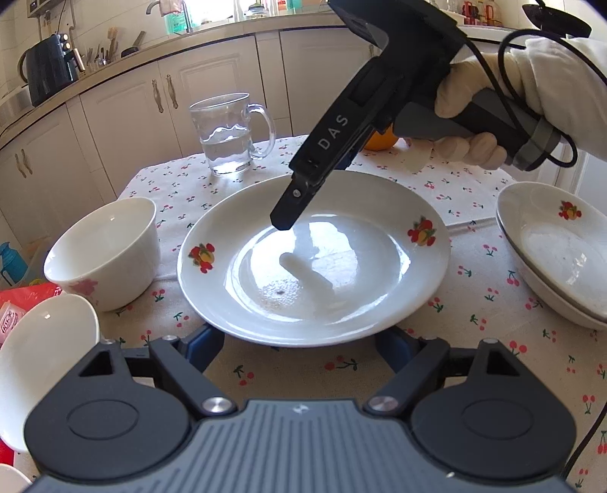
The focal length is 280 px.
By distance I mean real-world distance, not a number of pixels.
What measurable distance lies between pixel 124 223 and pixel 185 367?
199 mm

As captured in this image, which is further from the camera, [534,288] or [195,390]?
[534,288]

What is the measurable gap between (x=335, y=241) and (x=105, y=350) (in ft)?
0.505

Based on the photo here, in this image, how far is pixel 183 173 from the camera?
376mm

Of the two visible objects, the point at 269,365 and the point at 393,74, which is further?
the point at 269,365

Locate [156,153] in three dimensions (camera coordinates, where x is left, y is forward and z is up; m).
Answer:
(0.591, 0.995, 0.416)

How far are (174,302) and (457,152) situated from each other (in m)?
0.223

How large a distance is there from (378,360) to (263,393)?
0.218ft

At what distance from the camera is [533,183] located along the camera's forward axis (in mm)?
208

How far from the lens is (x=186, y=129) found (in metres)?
0.967

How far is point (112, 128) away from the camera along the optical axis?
874mm

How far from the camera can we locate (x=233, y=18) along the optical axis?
1012 millimetres

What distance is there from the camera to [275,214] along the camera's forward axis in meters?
0.181

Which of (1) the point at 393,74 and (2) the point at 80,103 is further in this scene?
(2) the point at 80,103

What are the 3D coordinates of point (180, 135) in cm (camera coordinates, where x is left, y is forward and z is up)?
(47.7, 97.4, 47.0)

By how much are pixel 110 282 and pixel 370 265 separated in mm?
172

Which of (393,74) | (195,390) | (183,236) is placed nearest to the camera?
(195,390)

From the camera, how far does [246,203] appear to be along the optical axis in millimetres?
210

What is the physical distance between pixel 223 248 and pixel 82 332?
0.369 ft

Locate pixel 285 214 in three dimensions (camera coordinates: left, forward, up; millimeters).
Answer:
(10, 179, 26)

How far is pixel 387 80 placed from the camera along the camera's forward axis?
0.401 ft

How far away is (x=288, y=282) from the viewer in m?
0.175

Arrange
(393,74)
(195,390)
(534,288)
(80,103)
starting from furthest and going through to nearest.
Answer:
(80,103) > (534,288) > (393,74) > (195,390)
